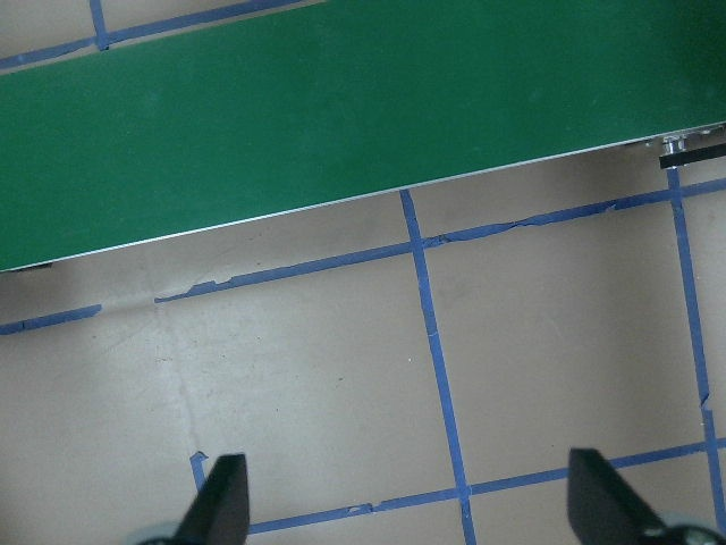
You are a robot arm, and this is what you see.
The distance from the camera to point (251, 206) is 41.2 cm.
Point (251, 206) lies at a distance from point (157, 298) of about 15.7 cm.
In camera coordinates, point (370, 226) has a depth of 48.7 cm.
Point (157, 298) appears at a camera distance of 49.7 cm.
The distance between the lens and point (408, 218) is 48.5 cm.
The camera depth at point (210, 394) is 50.5 cm.
When point (36, 341) and point (288, 201) are compared by distance to the camera, the closer is point (288, 201).
